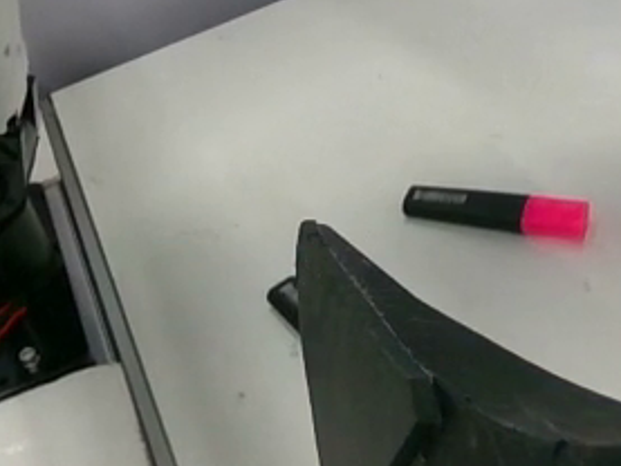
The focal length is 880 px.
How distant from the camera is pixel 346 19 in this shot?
76.2cm

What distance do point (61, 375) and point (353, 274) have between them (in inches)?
17.14

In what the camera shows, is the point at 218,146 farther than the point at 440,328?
Yes

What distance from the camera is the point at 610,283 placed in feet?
1.66

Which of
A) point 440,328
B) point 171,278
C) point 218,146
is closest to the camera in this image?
point 440,328

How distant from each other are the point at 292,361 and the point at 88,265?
0.17 metres

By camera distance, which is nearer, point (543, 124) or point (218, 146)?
point (543, 124)

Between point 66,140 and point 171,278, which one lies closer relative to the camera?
point 171,278

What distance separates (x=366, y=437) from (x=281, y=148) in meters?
0.56

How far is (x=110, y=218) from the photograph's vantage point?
0.63 meters

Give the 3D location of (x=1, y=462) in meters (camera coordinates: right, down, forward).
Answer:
(-0.171, 0.127, 0.482)

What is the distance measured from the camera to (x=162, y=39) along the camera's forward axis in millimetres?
842

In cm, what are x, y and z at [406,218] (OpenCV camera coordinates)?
(5.8, -1.0, 56.8)

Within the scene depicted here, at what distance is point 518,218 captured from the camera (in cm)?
53.2

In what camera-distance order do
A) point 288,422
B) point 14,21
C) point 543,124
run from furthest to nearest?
point 543,124, point 288,422, point 14,21

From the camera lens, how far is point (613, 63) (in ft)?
2.12

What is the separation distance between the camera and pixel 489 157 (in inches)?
23.46

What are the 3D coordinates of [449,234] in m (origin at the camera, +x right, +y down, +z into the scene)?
(0.082, -0.001, 0.553)

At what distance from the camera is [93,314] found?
55.4 cm

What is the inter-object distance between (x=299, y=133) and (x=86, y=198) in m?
0.17

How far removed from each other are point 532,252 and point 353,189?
12.5cm

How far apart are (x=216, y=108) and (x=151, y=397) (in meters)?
0.28

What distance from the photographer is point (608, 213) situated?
0.54 m
